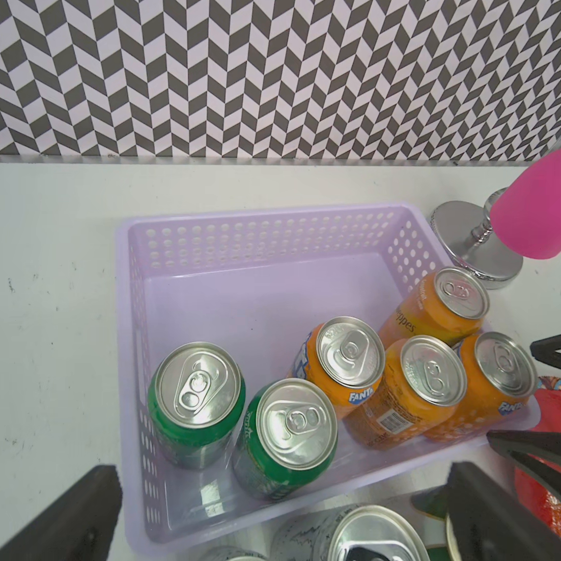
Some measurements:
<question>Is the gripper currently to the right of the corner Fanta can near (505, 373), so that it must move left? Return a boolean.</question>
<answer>False</answer>
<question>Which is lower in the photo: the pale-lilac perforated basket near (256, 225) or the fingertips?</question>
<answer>The fingertips</answer>
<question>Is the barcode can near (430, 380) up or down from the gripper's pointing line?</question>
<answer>down</answer>
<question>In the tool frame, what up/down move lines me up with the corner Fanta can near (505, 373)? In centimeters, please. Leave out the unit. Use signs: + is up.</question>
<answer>-10.1</answer>
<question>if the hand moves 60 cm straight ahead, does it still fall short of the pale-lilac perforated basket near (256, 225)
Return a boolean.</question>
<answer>False</answer>
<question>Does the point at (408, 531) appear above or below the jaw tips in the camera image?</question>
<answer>Below</answer>
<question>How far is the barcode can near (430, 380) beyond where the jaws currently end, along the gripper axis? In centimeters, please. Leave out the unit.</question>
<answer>13.6</answer>
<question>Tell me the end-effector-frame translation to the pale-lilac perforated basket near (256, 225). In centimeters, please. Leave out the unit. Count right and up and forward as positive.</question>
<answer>[-0.6, -3.7, 29.7]</answer>
